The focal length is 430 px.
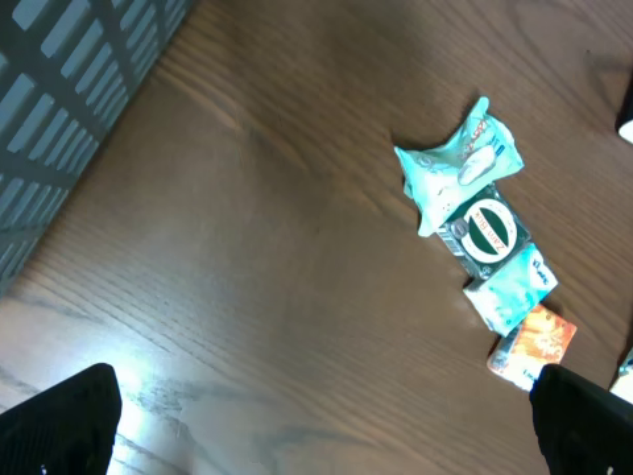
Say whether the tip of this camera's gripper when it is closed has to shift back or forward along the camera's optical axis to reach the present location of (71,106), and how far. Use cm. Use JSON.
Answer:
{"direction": "forward", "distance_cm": 13.1}

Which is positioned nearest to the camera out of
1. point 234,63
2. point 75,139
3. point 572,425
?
point 572,425

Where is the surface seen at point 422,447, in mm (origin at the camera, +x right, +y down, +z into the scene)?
(97, 191, 386)

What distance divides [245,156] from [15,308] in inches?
8.05

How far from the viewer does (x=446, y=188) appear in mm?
356

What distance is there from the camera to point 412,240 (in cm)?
38.3

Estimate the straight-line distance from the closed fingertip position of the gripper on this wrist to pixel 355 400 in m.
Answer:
0.299

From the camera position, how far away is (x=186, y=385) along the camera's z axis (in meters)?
0.340

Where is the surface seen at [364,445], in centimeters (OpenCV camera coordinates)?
(4.2, 18.2, 37.4)

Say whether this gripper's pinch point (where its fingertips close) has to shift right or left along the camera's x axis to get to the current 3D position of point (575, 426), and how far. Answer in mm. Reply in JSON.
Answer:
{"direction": "right", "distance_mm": 45}

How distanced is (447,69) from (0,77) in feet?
1.141

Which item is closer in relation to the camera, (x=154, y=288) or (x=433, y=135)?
(x=154, y=288)

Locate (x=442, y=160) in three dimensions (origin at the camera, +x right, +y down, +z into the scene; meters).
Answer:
(0.108, -0.066, 0.365)

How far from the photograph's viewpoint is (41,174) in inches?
9.48

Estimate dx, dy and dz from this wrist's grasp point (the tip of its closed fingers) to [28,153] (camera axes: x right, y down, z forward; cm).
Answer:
(-14.0, -7.5, 11.3)

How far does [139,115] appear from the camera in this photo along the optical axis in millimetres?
332

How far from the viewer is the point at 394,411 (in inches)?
14.95

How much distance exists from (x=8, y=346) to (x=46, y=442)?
298 millimetres

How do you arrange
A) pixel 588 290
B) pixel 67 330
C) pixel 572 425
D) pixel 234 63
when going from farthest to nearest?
pixel 588 290, pixel 234 63, pixel 67 330, pixel 572 425

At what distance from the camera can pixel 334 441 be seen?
367 millimetres

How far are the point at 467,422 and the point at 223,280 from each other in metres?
0.261

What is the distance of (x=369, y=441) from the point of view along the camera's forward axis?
14.75 inches

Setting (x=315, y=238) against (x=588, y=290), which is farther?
(x=588, y=290)

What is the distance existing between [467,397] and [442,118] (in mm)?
260

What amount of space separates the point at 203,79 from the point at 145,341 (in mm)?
211

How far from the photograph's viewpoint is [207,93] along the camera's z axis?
13.55 inches

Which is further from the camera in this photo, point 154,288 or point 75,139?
point 154,288
